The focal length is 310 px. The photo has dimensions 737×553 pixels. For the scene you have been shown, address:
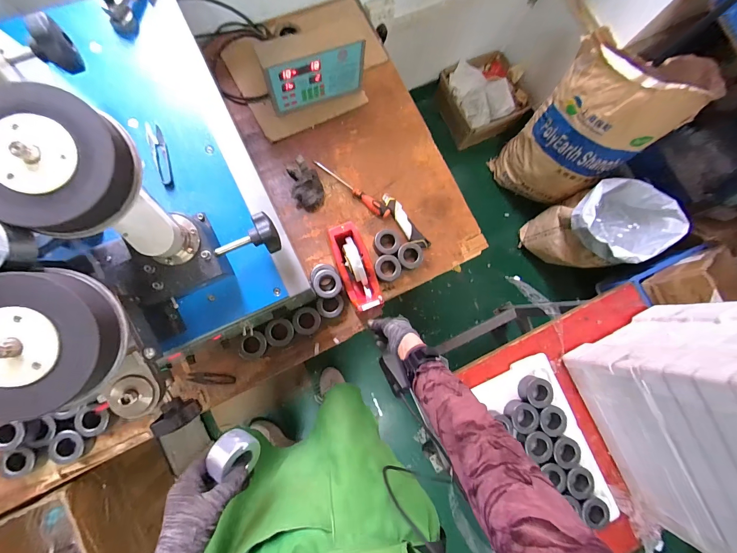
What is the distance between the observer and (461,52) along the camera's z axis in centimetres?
131.4

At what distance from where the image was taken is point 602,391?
2.108 feet

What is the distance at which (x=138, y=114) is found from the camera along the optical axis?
50.2 centimetres

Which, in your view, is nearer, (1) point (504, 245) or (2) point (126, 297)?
(2) point (126, 297)

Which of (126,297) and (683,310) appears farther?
(683,310)

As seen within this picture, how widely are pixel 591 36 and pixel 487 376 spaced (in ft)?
3.398

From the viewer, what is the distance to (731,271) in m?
1.086

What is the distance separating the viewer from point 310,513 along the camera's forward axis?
420mm

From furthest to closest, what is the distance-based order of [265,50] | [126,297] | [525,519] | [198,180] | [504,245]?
[504,245] → [265,50] → [198,180] → [126,297] → [525,519]

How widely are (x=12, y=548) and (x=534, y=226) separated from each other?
1897 millimetres

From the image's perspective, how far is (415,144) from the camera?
2.605ft

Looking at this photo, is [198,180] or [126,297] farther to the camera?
[198,180]

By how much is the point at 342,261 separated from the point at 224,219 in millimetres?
241

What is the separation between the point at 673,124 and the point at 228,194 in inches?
51.29

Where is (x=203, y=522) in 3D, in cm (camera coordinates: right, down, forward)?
(-18.7, 28.0, 35.6)

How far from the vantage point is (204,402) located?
66.8 cm

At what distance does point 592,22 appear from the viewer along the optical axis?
42.26 inches

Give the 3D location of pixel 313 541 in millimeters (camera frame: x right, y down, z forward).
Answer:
(-67, 324, 383)

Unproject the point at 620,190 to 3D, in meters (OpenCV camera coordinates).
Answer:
(0.922, -0.317, 1.147)

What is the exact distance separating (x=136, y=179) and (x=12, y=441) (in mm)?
604

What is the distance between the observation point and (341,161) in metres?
0.777

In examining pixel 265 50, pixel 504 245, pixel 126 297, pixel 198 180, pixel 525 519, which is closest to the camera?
pixel 525 519

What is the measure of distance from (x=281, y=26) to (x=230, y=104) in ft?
0.714
